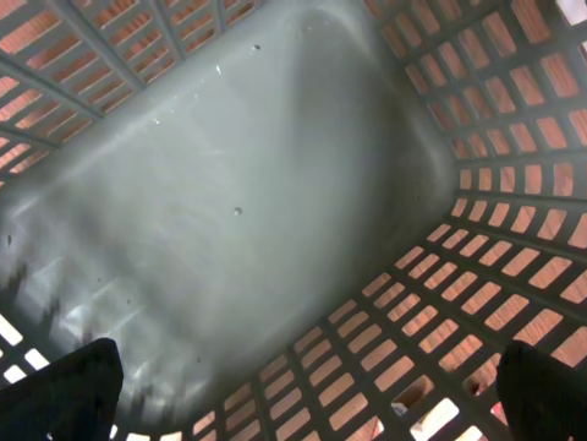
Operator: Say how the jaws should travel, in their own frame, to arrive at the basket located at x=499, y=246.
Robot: right by 13.1 centimeters, down by 6.1 centimeters, forward by 16.3 centimeters
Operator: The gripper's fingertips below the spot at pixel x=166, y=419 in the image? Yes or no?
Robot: no
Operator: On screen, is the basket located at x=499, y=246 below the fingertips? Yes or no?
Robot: no
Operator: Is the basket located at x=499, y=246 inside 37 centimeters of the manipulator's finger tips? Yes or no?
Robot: yes
